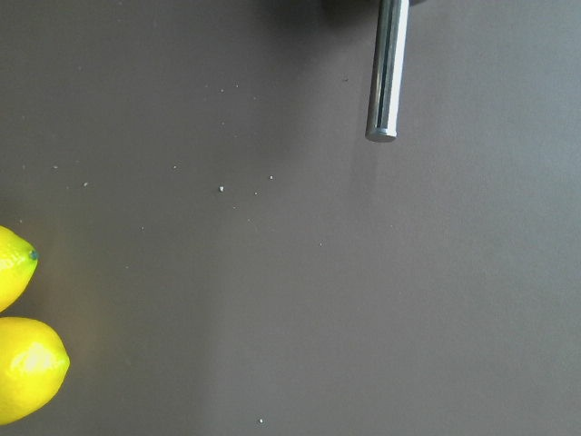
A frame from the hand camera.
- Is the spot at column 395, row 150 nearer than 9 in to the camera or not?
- No.
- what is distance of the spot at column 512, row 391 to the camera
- That's 327 mm.
